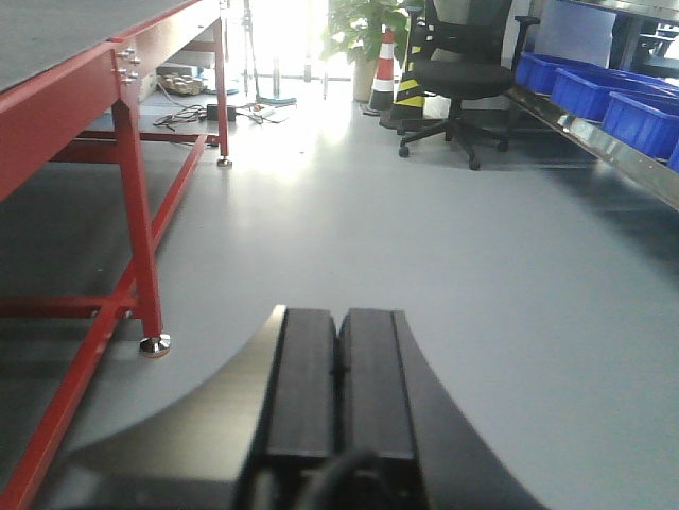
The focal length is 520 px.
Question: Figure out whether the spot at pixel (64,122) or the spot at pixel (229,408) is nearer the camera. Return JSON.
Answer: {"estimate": "spot at pixel (229,408)"}

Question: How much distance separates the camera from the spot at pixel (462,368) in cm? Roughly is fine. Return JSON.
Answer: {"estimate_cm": 139}

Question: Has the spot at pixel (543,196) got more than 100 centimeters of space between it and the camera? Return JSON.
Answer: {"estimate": true}

